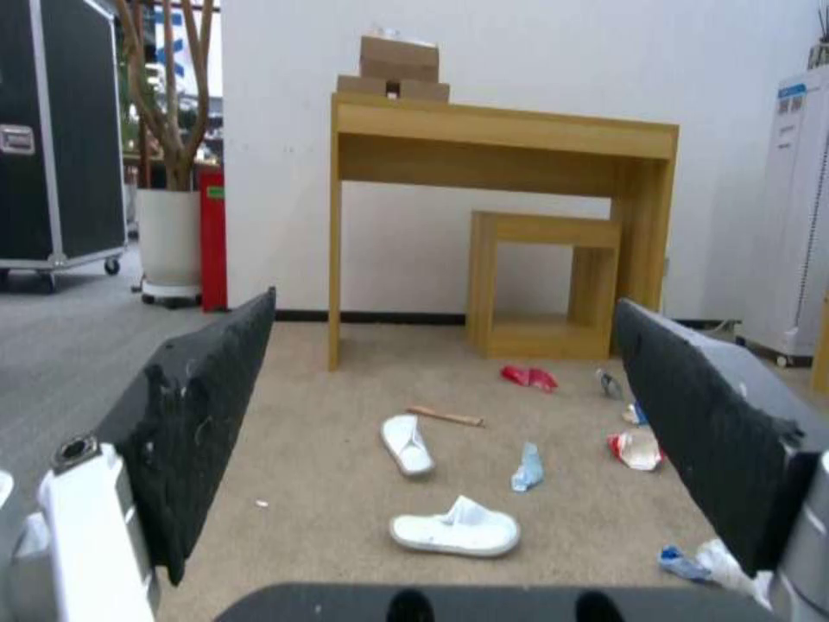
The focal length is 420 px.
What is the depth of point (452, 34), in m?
2.087
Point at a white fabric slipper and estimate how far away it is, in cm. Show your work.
Location: (473, 529)
Edges: (394, 518), (519, 531)
Size in the image = sqrt((519 - 394)^2 + (531 - 518)^2) = 126 px
Actual size ≈ 25.6 cm
Depth = focal length * actual size / size in the image = 420 * 25.6 / 126 = 85.3 cm
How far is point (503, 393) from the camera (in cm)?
150.8
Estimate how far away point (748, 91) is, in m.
2.324
